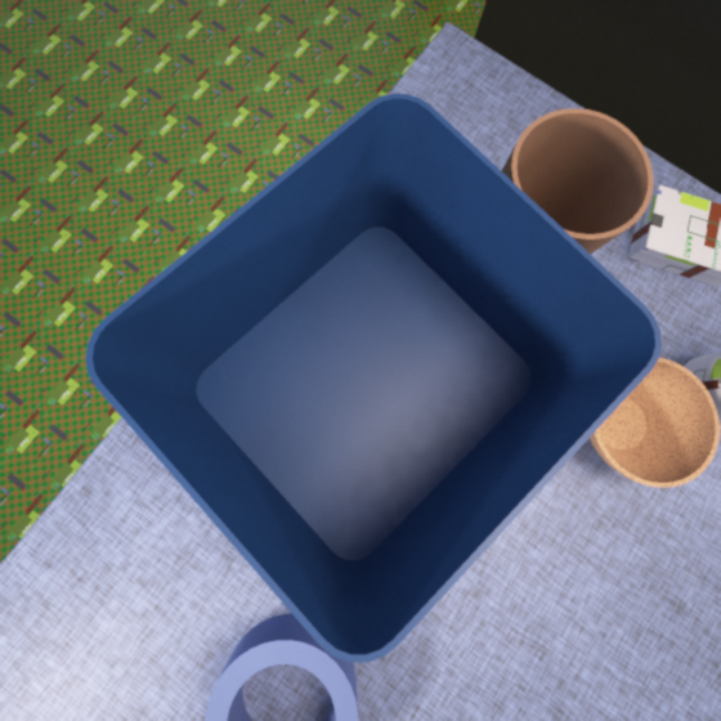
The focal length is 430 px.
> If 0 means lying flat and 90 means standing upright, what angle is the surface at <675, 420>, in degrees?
57 degrees.
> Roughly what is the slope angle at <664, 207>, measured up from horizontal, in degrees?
0 degrees.
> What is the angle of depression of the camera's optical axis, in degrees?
80 degrees.
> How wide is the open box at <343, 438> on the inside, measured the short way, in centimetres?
21.5 centimeters.
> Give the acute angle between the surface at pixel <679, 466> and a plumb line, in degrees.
21 degrees.
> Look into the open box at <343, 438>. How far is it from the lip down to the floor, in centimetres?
16.2 centimeters.
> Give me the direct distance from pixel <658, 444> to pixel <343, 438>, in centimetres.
27.6 centimeters.
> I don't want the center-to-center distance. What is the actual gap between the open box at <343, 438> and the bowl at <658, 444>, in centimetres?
3.1 centimeters.
